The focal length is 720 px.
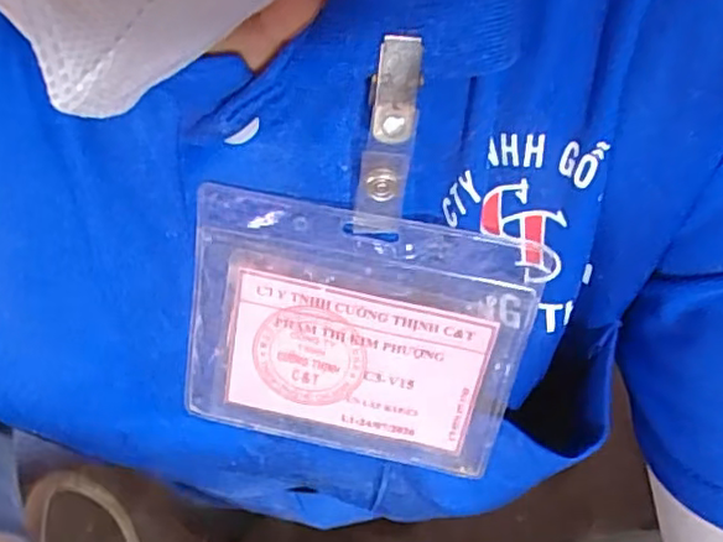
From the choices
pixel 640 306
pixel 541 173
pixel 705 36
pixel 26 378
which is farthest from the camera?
pixel 26 378

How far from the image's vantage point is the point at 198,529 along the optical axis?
1.034 m

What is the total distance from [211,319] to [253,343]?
15mm

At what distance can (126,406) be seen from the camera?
0.853ft

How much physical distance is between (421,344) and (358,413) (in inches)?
1.32

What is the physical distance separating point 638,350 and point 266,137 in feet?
0.438

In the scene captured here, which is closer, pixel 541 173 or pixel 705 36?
pixel 705 36

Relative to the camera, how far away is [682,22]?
0.179m

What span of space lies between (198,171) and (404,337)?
0.256ft

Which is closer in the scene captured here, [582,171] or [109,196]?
[582,171]

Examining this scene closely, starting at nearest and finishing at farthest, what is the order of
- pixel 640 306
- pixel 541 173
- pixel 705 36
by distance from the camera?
pixel 705 36
pixel 541 173
pixel 640 306

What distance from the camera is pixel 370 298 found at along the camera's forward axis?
216 mm

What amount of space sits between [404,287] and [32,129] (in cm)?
11.9

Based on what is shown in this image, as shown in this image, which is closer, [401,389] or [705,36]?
[705,36]

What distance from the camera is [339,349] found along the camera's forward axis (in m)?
0.225

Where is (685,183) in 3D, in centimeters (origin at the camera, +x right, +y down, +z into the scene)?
(8.4, -2.3, 18.8)

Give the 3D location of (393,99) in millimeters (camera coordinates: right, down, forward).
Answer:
(8, -43, 183)

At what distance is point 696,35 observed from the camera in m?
0.179

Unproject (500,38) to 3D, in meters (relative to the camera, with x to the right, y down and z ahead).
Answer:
(0.034, -0.057, 0.178)

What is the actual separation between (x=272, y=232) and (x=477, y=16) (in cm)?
8.1

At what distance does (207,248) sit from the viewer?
21.5 centimetres

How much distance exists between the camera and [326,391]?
0.233m

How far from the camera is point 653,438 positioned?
0.759 feet
